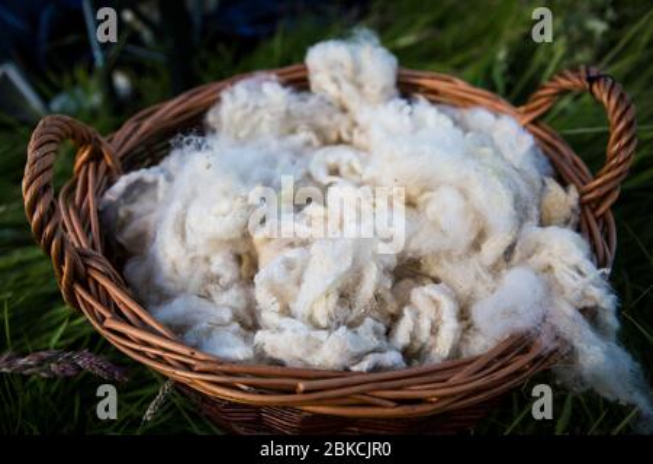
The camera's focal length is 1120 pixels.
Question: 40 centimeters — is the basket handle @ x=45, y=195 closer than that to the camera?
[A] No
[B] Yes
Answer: A

